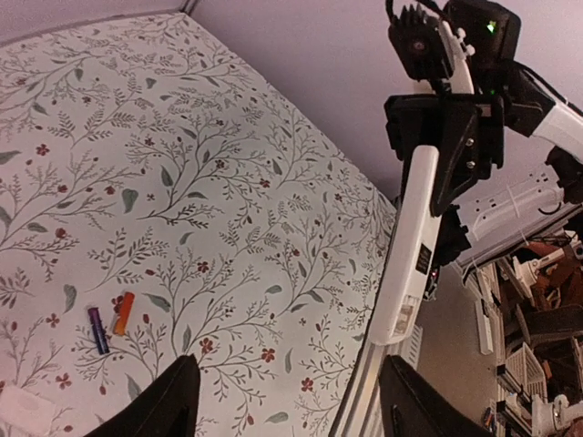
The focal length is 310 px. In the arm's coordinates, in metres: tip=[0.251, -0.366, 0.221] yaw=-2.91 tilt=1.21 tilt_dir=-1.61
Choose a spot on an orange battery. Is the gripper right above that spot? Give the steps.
Orange battery: pixel (128, 298)
Going straight down, the gripper lands at: (150, 395)
Offset right in the image ≈ -0.039 m
Offset up in the image ≈ 0.084 m
Image right, in the arm's axes = (cos(yaw), sin(yaw)) = (cos(-2.91), sin(-2.91)) = (-0.973, -0.230)
Image up, in the arm's axes = (-sin(yaw), cos(yaw)) = (0.230, -0.973)
Move = offset right × image right + offset up × image up = -0.039 × (-0.973, -0.230) + 0.084 × (0.230, -0.973) = (0.057, -0.073) m
Target = tip + move = (0.251, -0.366) + (0.057, -0.073) = (0.308, -0.439) m
Length of the move = √(0.057² + (-0.073)²) = 0.093 m
Lined up (within 0.02 m)? 0.093 ≥ 0.02, so no
